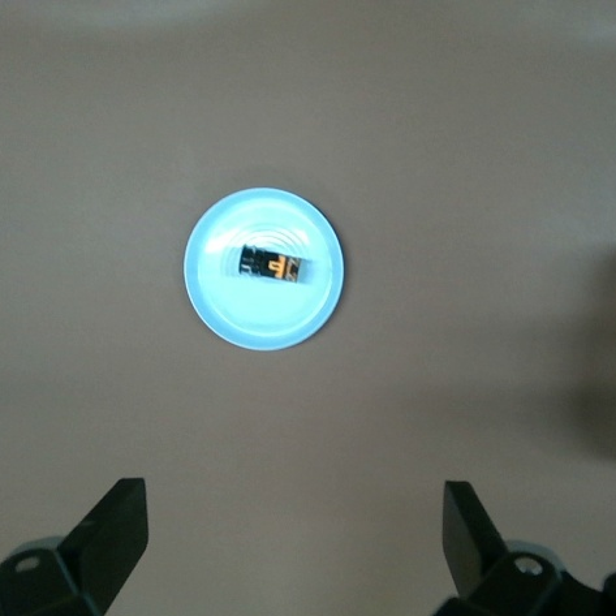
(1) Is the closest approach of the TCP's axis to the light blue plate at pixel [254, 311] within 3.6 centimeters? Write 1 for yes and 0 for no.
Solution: 0
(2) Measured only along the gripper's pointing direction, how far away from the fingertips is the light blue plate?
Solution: ~43.7 centimeters
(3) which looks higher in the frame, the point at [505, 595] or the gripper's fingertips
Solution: the gripper's fingertips
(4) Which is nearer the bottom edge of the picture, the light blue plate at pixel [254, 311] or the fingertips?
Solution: the fingertips
